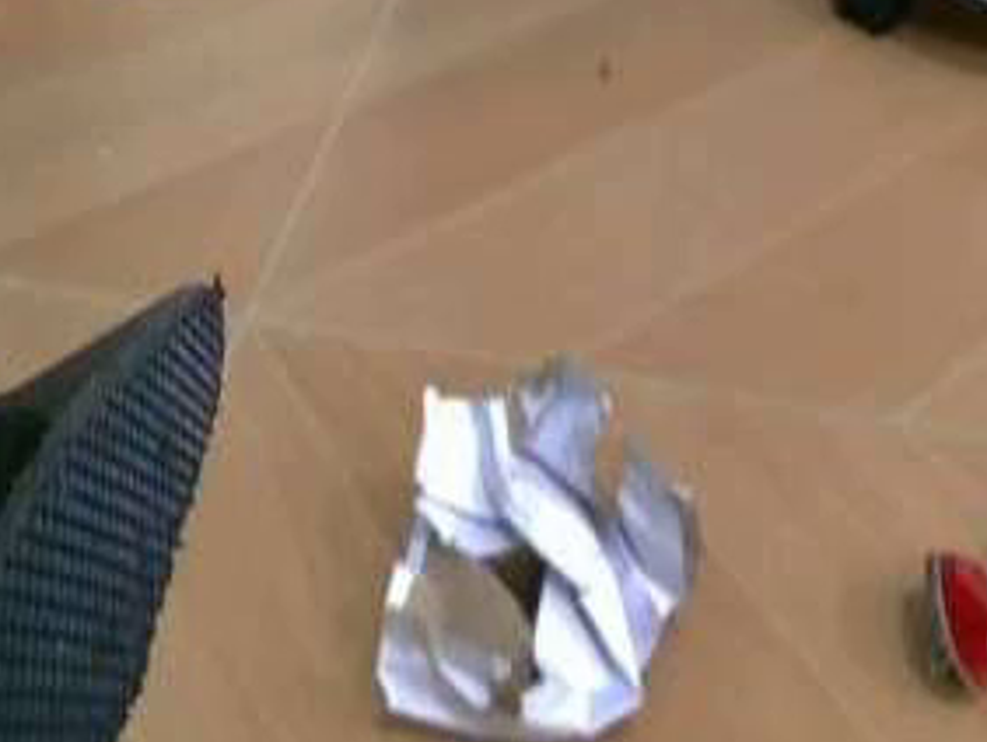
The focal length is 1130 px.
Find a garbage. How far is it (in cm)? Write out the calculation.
Location: (537, 589)
Endpoints: (409, 529), (691, 583)
Size in pixels = √((691 - 409)² + (583 - 529)²) = 287 px
Physical size ≈ 13.6 cm
Distance = focal length × physical size / size in pixels = 1130 × 13.6 / 287 = 53.5 cm
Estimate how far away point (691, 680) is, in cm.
54.8
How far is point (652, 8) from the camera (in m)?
0.962
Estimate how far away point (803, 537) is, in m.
0.607
